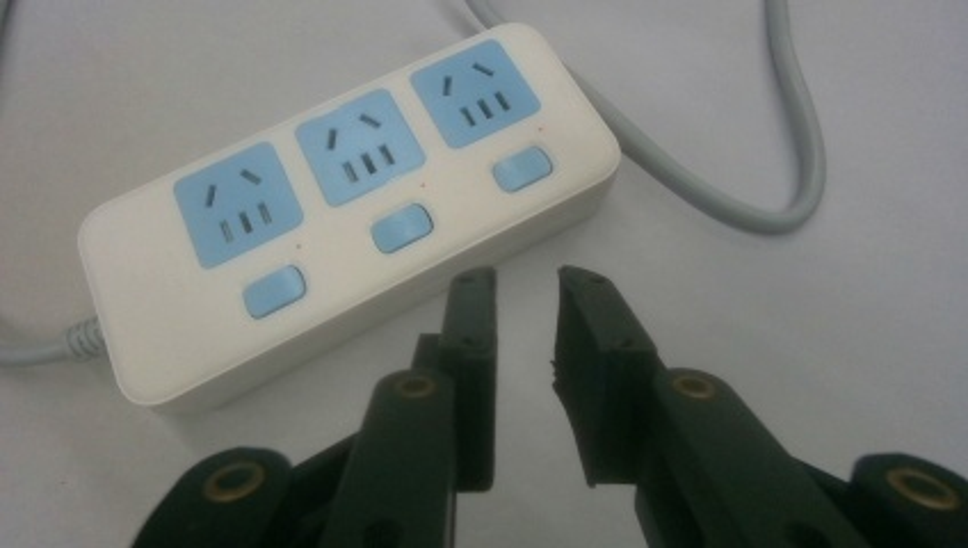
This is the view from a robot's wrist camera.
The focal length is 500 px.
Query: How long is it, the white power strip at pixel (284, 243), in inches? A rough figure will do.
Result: Around 6 in, longest side.
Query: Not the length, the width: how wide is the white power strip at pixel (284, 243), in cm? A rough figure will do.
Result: Roughly 7 cm.
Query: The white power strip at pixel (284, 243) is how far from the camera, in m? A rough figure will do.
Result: Depth: 0.15 m.
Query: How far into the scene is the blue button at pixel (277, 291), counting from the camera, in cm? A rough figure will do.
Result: I'd say 15 cm.
